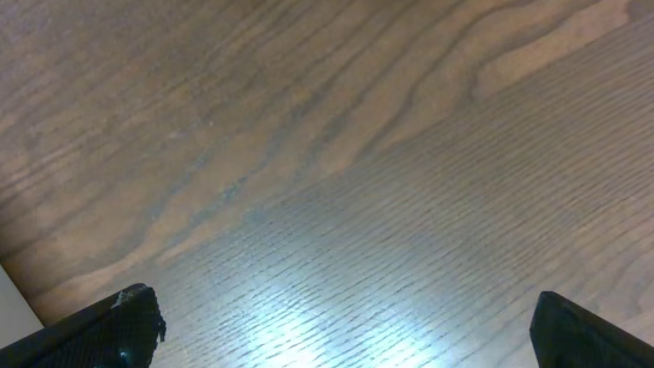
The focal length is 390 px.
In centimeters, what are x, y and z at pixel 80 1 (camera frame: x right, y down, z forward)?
(-14.0, -10.3, 22.2)

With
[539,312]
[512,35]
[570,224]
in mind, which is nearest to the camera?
[539,312]

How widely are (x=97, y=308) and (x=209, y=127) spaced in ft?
0.543

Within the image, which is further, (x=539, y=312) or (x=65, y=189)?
(x=65, y=189)

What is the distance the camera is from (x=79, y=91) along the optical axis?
0.231 metres

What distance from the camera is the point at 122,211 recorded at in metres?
0.244

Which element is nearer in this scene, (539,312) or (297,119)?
(539,312)

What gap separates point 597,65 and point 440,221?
0.438 feet

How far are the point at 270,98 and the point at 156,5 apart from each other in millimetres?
82

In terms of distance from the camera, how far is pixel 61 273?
0.823 ft

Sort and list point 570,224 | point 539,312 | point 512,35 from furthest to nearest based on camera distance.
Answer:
point 570,224, point 512,35, point 539,312

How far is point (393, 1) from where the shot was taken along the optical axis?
0.725ft

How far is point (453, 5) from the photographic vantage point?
22.1cm

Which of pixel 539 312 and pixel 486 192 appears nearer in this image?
pixel 539 312

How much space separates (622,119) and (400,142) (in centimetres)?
13.9

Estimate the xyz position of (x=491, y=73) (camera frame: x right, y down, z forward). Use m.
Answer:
(0.099, -0.066, 0.228)

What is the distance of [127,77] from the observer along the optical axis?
22.9cm

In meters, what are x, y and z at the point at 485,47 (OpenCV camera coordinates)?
(0.094, -0.081, 0.225)

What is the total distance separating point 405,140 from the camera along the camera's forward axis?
0.235 metres

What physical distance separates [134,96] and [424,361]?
0.250 meters

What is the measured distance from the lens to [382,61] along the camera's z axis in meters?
0.227

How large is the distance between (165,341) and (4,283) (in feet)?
0.337

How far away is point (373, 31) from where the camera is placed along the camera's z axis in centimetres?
22.4
